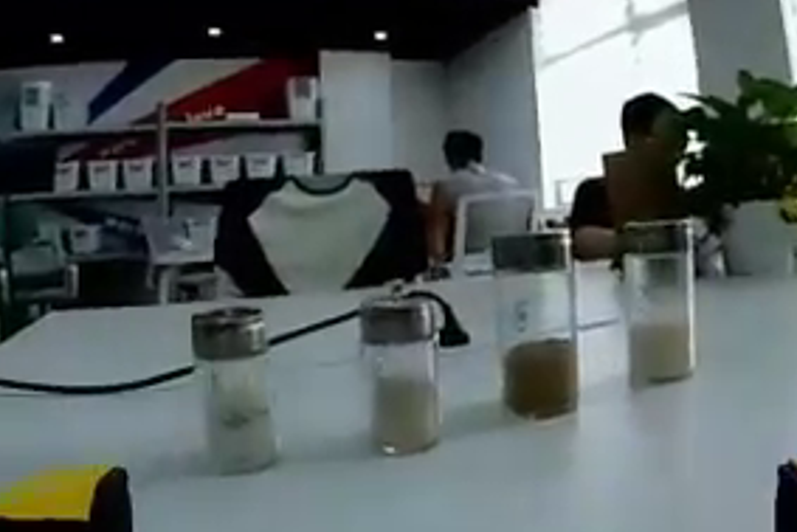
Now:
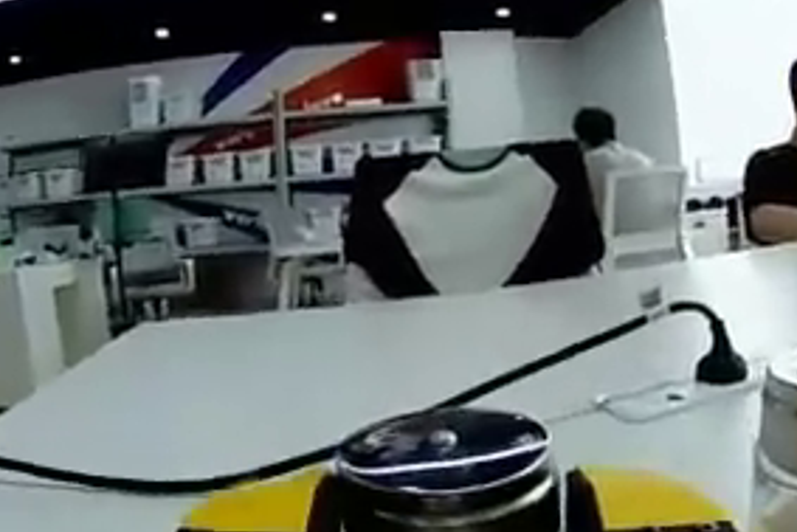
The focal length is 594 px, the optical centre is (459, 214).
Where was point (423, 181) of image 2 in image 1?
[282, 201]
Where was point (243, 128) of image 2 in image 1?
[127, 136]
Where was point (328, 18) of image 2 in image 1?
[213, 33]
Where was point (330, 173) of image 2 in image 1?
[208, 184]
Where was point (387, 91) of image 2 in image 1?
[265, 107]
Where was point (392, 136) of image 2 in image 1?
[268, 151]
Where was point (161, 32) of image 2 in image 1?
[56, 37]
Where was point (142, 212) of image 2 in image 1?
[30, 216]
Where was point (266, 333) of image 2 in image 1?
[155, 316]
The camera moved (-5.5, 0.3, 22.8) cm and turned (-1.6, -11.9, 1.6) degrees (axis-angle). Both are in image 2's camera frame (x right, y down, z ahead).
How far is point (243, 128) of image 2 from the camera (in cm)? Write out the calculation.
In image 1: (127, 136)
Lens distortion: too large to triangulate
Estimated depth ~ 469.9 cm
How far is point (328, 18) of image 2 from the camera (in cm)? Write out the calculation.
In image 1: (213, 33)
Lens distortion: too large to triangulate
Estimated depth ~ 491.4 cm
